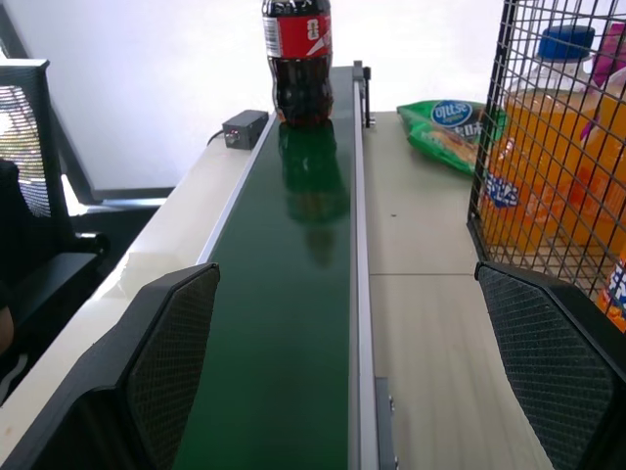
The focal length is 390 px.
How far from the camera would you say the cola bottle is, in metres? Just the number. 0.345
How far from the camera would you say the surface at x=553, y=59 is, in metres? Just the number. 0.236
